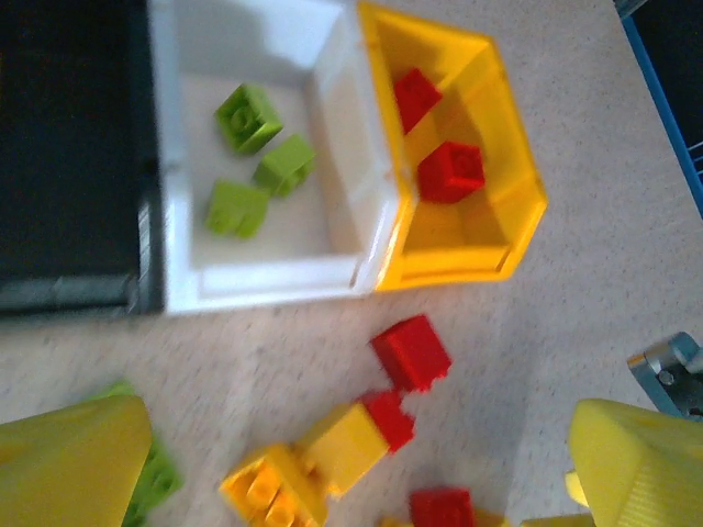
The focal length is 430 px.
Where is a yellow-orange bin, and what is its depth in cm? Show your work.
Location: (461, 258)
Opposite edges: (447, 26), (464, 281)
Apparent span = √((464 − 447)² + (281 − 26)²) = 256 px
Physical span ≈ 18.2 cm
Depth = focal length × physical span / apparent span = 430 × 18.2 / 256 = 30.6 cm
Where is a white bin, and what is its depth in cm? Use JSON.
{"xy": [275, 280], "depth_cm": 23.7}
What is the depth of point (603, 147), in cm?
48.7
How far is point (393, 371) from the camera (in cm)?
27.9
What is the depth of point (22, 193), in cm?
22.7
